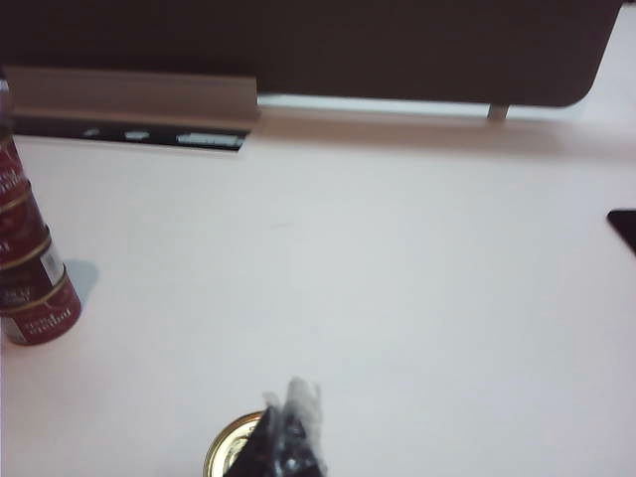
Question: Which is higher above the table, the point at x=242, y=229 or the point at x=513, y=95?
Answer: The point at x=513, y=95

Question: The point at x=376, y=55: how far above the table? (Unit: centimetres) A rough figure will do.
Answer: 8cm

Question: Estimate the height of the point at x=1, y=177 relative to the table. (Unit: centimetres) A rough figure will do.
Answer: 13cm

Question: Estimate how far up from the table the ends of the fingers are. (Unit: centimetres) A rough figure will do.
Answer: 17cm

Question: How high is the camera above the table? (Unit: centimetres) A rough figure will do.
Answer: 26cm

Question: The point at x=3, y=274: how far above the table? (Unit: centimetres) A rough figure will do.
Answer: 7cm

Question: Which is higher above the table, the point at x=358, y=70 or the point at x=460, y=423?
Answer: The point at x=358, y=70

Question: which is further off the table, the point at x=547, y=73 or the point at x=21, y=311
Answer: The point at x=547, y=73

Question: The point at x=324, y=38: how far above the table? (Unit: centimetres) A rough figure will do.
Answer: 10cm

